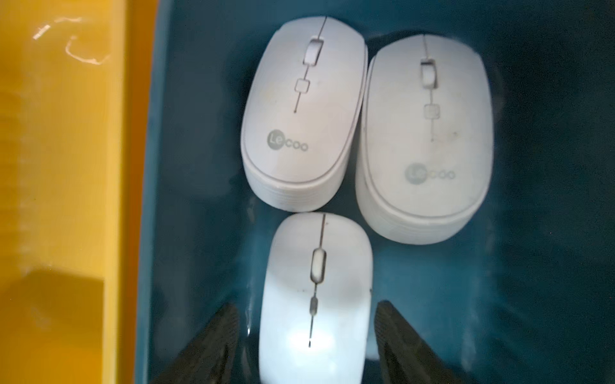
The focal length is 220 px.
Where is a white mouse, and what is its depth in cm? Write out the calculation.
Pixel: (317, 295)
Opposite edges: (263, 295), (370, 305)
Size in pixels = √((370 − 263)² + (305 − 295)²) = 107 px
Real size ≈ 5.5 cm
Depth = focal length × real size ÷ size in pixels = 220 × 5.5 ÷ 107 = 11.3 cm
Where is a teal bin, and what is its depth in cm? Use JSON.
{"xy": [504, 295], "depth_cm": 10.8}
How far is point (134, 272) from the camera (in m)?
0.08
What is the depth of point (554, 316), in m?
0.09
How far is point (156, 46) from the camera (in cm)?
7.6
